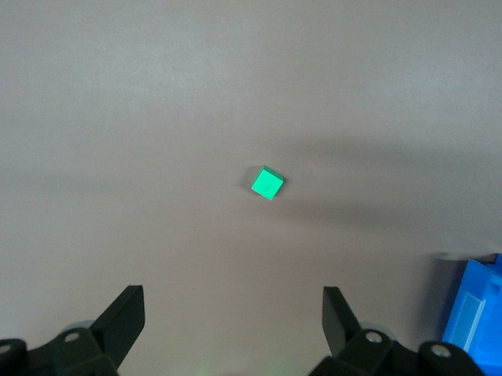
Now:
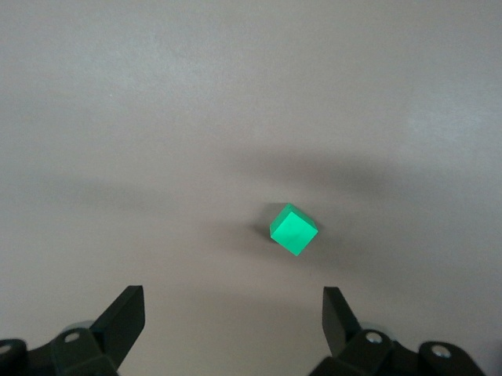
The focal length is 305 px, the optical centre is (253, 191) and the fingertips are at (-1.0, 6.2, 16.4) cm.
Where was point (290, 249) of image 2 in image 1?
[265, 195]
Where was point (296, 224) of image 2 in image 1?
[267, 178]
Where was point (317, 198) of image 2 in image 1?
[285, 160]
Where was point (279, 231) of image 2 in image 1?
[256, 184]
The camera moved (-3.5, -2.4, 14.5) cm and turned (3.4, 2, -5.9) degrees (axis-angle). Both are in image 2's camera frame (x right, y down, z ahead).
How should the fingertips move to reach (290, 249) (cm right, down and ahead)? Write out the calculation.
Match in image 1: (265, 195)
Lens distortion: small
With the camera's turn undone = (265, 195) rotated by (-3.4, -2, 5.9) degrees = (253, 214)
Parallax in x = 253 - 290 = -37 px
Pixels from centre = 253 - 253 = 0 px
Depth = (focal length * move right - pixels from centre * move ahead) / parallax = (305 * (-3.5) - 0 * 14.5) / (-37) = (-1067.5 - 0) / (-37) = -1067.5 / (-37) = 28.9 cm
Right of the camera = (x - centre x) * depth / focal length = (290 - 253) * 28.9 / 305 = 3.5 cm
Down from the camera = (y - centre y) * depth / focal length = (249 - 191) * 28.9 / 305 = 5.5 cm
From the fingertips = (right, down, depth) - fingertips = (3.5, 5.5, 28.9) - (-1.0, 6.2, 16.4) = (4.5, -0.7, 12.5) cm
Between the fingers? no
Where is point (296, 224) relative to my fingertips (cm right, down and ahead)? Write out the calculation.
Match in image 1: (267, 178)
Lens distortion: small
With the camera's turn undone = (267, 178) rotated by (-3.4, -2, 5.9) degrees = (257, 197)
Parallax in x = 257 - 296 = -39 px
Pixels from centre = 257 - 253 = 4 px
Depth = (focal length * move right - pixels from centre * move ahead) / parallax = (305 * (-3.5) - 4 * 14.5) / (-39) = (-1067.5 - 58) / (-39) = -1125.5 / (-39) = 28.9 cm
Right of the camera = (x - centre x) * depth / focal length = (296 - 253) * 28.9 / 305 = 4.1 cm
Down from the camera = (y - centre y) * depth / focal length = (224 - 191) * 28.9 / 305 = 3.1 cm
From the fingertips = (right, down, depth) - fingertips = (4.1, 3.1, 28.9) - (-1.0, 6.2, 16.4) = (5.1, -3.1, 12.5) cm
Between the fingers? no
